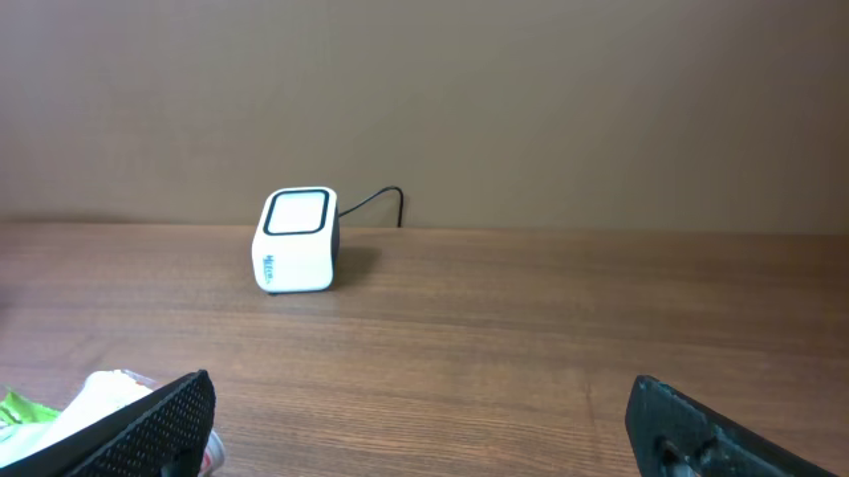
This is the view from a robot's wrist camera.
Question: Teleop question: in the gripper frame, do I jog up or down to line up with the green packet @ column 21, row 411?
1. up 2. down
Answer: 2

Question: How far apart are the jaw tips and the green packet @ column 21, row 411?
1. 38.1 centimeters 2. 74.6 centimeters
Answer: 1

